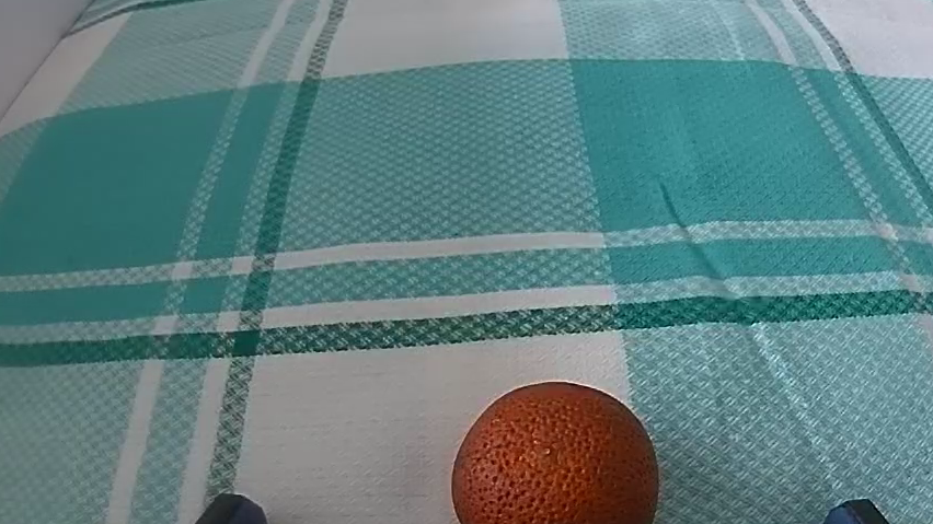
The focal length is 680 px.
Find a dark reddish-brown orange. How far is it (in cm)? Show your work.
Pixel: (554, 481)
Opposite edges: (453, 462), (657, 502)
Apparent span = √((657 − 453)² + (502 − 462)²) = 208 px
Real span ≈ 3.1 cm
Depth = focal length × real span ÷ apparent span = 680 × 3.1 ÷ 208 = 10.1 cm
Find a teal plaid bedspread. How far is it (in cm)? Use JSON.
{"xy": [658, 118], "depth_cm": 17.7}
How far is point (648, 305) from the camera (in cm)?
13.9
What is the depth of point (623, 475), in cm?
9.6
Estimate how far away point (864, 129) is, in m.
0.178
